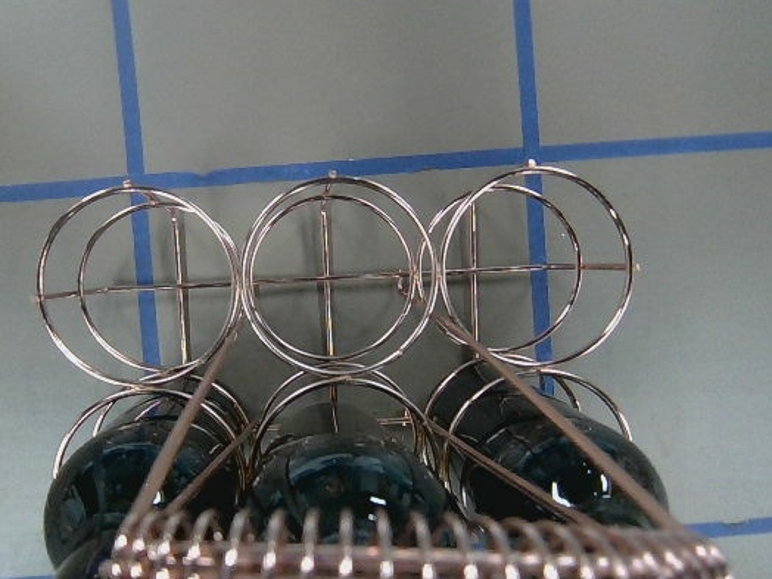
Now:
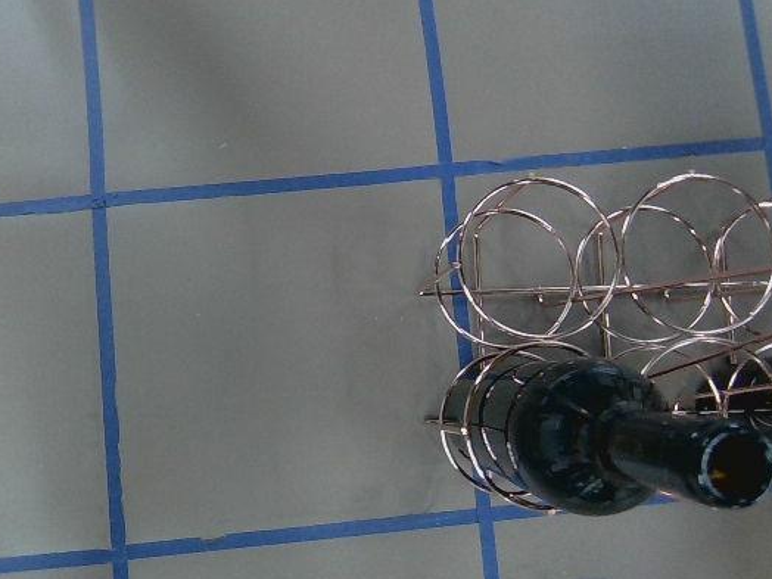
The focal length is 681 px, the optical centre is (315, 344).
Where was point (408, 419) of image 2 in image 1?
hidden
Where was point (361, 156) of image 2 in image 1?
[36, 166]
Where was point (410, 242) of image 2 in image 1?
[93, 270]
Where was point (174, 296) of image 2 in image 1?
out of view
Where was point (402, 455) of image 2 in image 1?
hidden
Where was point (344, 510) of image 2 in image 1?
[17, 565]
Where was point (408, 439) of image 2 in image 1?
hidden
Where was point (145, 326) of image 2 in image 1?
out of view
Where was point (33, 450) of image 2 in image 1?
out of view
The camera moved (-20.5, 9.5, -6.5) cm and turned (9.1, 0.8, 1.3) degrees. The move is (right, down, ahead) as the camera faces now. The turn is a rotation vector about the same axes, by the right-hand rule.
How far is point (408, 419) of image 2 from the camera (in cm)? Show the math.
Match in image 1: hidden, so can't triangulate
Depth by eye ~ 46.1 cm
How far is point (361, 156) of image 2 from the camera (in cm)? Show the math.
Match in image 1: (36, 166)
Lens distortion: small
Corrected for the turn = (36, 166) rotated by (-9.1, -0.8, -1.3) degrees = (30, 283)
Parallax in x = 30 - 361 = -331 px
Pixels from centre = 30 - 315 = -285 px
Depth = (focal length * move right - pixels from centre * move ahead) / parallax = (681 * (-20.5) - (-285) * (-6.5)) / (-331) = (-13960.5 - 1852.5) / (-331) = -15813 / (-331) = 47.8 cm
